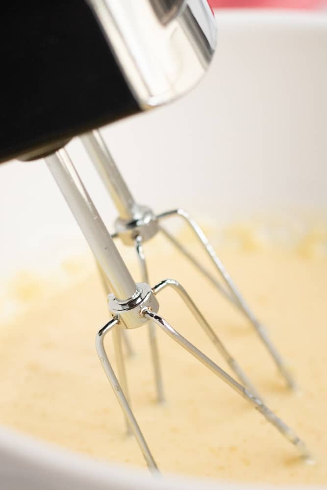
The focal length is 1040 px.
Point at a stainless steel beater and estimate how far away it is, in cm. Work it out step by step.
Location: (140, 306)
Endpoints: (45, 159), (307, 460)
Size in pixels = sqrt((307 - 45)**2 + (460 - 159)**2) = 399 px
True size ~ 12.8 cm
Depth = focal length * true size / size in pixels = 1040 * 12.8 / 399 = 33.4 cm
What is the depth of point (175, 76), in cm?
29.3
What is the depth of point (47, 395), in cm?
46.6
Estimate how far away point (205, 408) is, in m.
0.439
